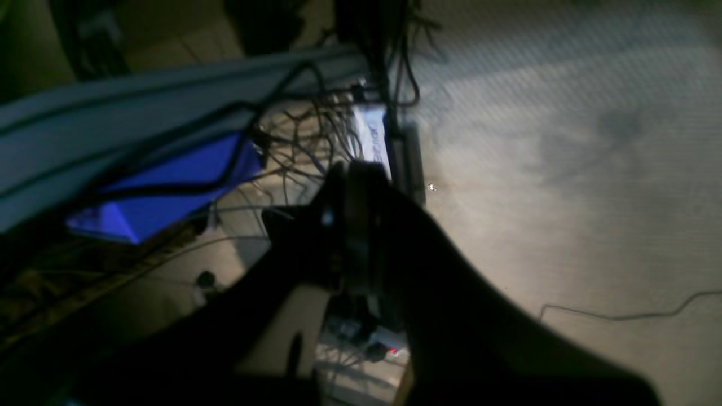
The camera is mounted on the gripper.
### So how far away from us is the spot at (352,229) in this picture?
0.088 meters

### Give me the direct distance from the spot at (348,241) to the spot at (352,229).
0.004 meters

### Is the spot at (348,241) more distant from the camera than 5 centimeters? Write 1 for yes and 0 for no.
1

